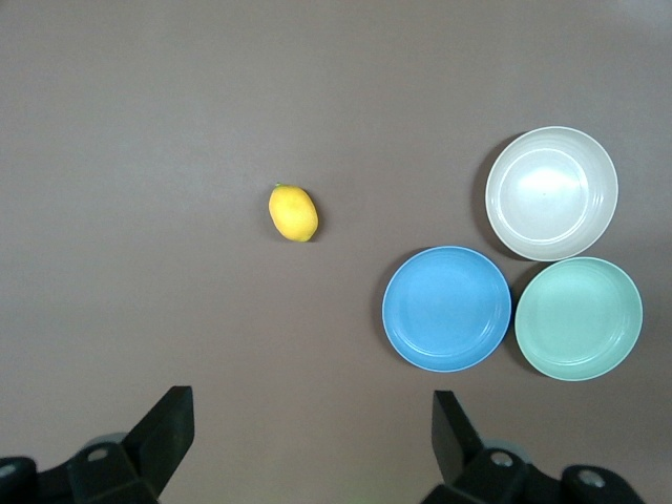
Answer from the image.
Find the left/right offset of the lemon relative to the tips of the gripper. 5.4 centimetres to the left
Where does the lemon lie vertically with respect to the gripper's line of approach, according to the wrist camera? 9.0 centimetres up
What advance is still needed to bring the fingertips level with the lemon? about 40.2 centimetres
